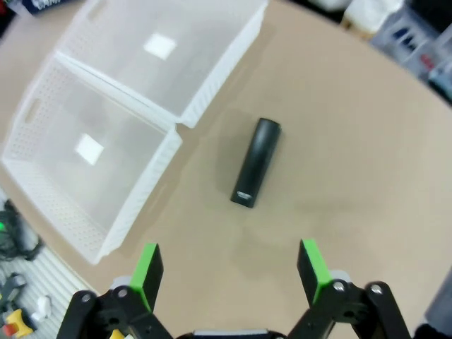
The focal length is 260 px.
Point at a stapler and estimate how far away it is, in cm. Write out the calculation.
Position in the image: (256, 162)
Edges: (241, 205), (271, 120)
Size in pixels = sqrt((271 - 241)^2 + (205 - 120)^2) = 90 px
Real size ≈ 11.0 cm
Depth = focal length * real size / size in pixels = 260 * 11.0 / 90 = 31.8 cm
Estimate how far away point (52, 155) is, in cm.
40.0
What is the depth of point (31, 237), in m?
0.549
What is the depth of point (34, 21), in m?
0.454
